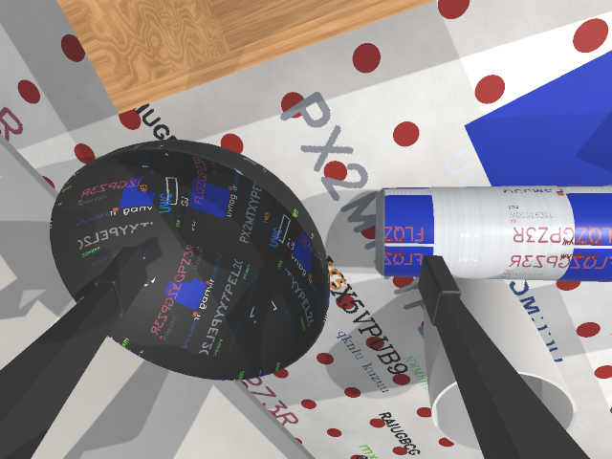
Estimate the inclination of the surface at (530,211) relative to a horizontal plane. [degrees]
55°
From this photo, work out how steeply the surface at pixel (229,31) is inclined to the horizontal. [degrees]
0°
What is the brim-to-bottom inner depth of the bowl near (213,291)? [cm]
6.9 centimetres
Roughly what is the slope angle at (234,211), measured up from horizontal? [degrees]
0°
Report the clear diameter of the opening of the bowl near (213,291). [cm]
16.1 centimetres
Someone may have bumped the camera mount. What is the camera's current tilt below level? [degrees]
58°
